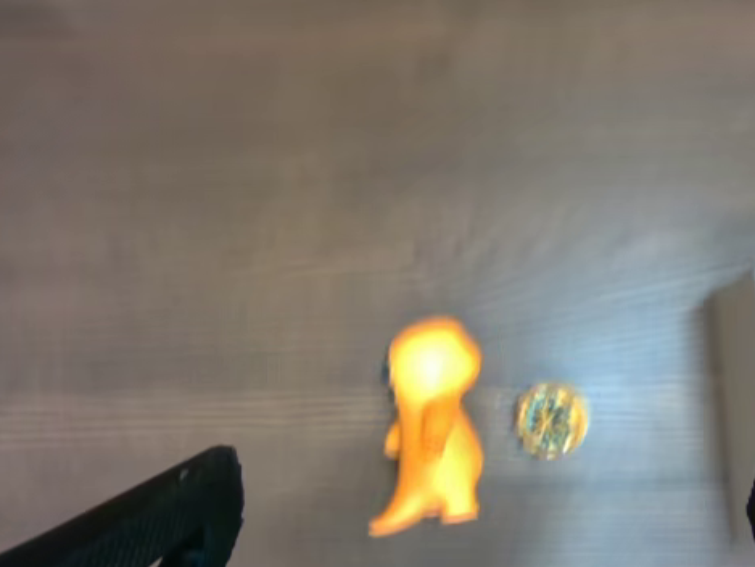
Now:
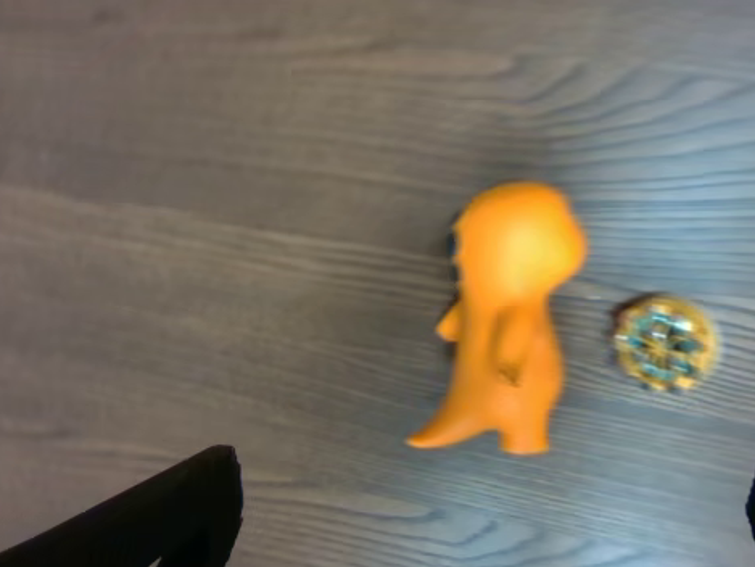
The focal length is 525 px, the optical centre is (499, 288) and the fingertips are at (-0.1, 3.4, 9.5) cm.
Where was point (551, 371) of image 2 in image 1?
[470, 449]
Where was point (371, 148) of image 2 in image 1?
[321, 323]
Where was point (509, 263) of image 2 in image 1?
[427, 373]
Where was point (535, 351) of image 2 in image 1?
[454, 433]
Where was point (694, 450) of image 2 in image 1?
[596, 504]
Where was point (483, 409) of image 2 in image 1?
[424, 486]
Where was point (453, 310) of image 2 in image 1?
[394, 425]
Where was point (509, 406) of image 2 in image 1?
[442, 479]
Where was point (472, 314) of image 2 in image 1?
[406, 416]
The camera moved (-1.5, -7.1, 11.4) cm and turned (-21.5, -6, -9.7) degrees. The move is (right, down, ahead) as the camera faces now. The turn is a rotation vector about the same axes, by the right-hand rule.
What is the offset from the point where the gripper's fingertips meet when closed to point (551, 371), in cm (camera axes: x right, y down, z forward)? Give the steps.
Same point in image 1: (470, 449)
Lens distortion: small
Corrected for the turn = (470, 449) rotated by (21.5, 6, 9.7) degrees = (516, 246)
Disparity in y = 246 - 371 = -125 px
Pixels from centre = 246 - 288 = -42 px
Depth = (focal length · move down - pixels from centre · move ahead) / disparity = (525 · (-7.1) - (-42) · 11.4) / (-125) = (-3727.5 - (-478.8)) / (-125) = -3248.7 / (-125) = 26.0 cm
Right of the camera = (x - centre x) · depth / focal length = (551 - 499) · 26.0 / 525 = 2.6 cm
Down from the camera = (y - centre y) · depth / focal length = (371 - 288) · 26.0 / 525 = 4.1 cm
From the fingertips = (right, down, depth) - fingertips = (2.6, 4.1, 26.0) - (-0.1, 3.4, 9.5) = (2.7, 0.7, 16.5) cm
Would closing now pinch that exact spot? no
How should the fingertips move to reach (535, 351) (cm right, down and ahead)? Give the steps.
Same point in image 1: (454, 433)
Lens distortion: small
Corrected for the turn = (454, 433) rotated by (21.5, 6, 9.7) degrees = (503, 228)
Disparity in y = 228 - 351 = -123 px
Pixels from centre = 228 - 288 = -60 px
Depth = (focal length · move down - pixels from centre · move ahead) / disparity = (525 · (-7.1) - (-60) · 11.4) / (-123) = (-3727.5 - (-684)) / (-123) = -3043.5 / (-123) = 24.7 cm
Right of the camera = (x - centre x) · depth / focal length = (535 - 499) · 24.7 / 525 = 1.7 cm
Down from the camera = (y - centre y) · depth / focal length = (351 - 288) · 24.7 / 525 = 3.0 cm
From the fingertips = (right, down, depth) - fingertips = (1.7, 3.0, 24.7) - (-0.1, 3.4, 9.5) = (1.8, -0.4, 15.2) cm
Would closing now pinch that exact spot? no
